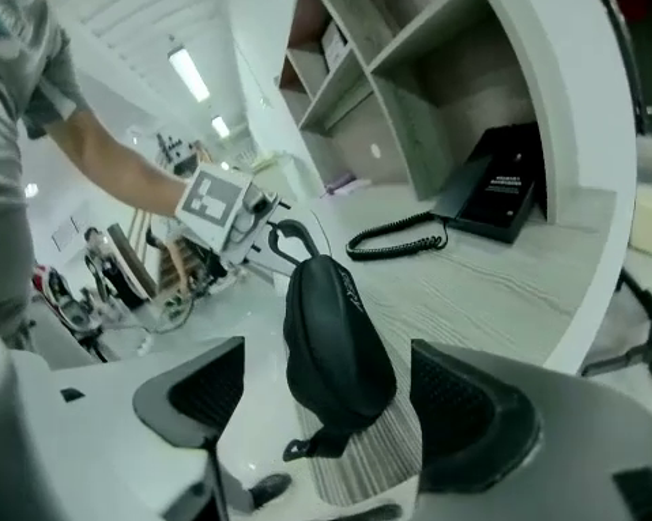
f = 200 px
* **point (217, 80) camera distance:** 2.28 m
* **larger camera distance point (380, 127) or point (474, 294):** Point (380, 127)
* **point (376, 185) distance from point (203, 87):** 2.85 m
* **point (376, 185) camera range:** 0.70 m
* **point (203, 87)-point (208, 123) closer to camera:** Point (203, 87)
* **distance point (380, 127) to point (474, 294):** 0.58 m
* **viewer distance to point (183, 146):** 3.19 m
